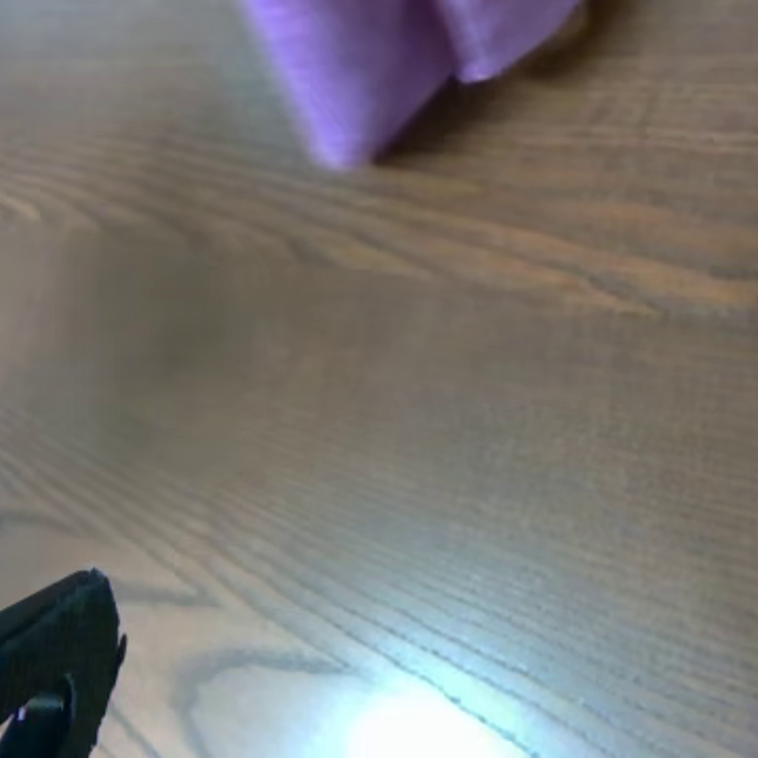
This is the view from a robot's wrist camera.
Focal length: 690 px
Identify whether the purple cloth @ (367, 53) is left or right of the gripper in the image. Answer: Left
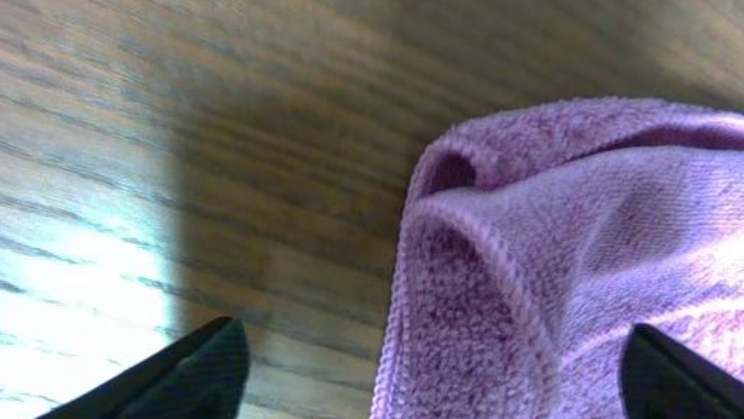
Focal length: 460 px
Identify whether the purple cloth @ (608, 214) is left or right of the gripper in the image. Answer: Right
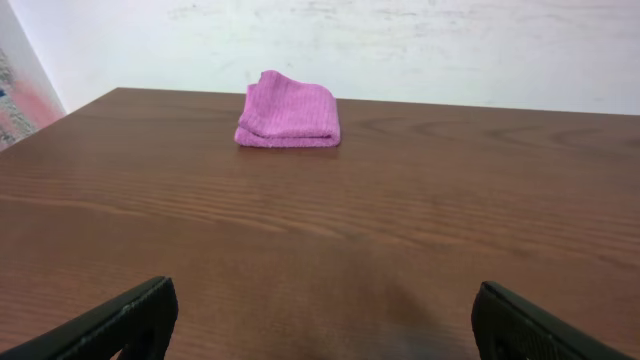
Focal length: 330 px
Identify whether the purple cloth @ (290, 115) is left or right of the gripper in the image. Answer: Left
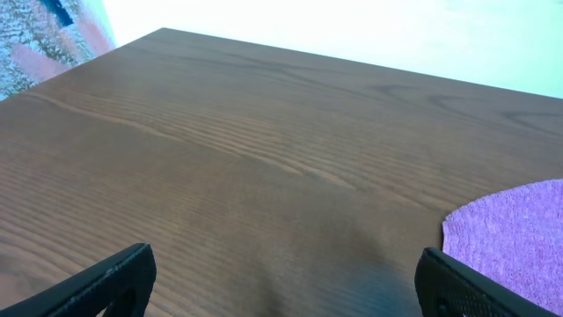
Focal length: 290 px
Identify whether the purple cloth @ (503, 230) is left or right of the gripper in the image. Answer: Right
